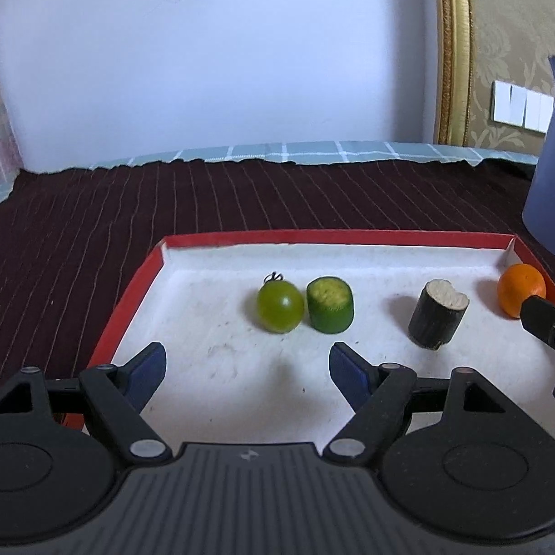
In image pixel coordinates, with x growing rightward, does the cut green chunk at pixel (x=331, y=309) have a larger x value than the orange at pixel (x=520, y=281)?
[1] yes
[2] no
2
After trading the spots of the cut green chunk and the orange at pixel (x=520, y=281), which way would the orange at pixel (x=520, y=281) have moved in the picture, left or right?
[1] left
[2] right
1
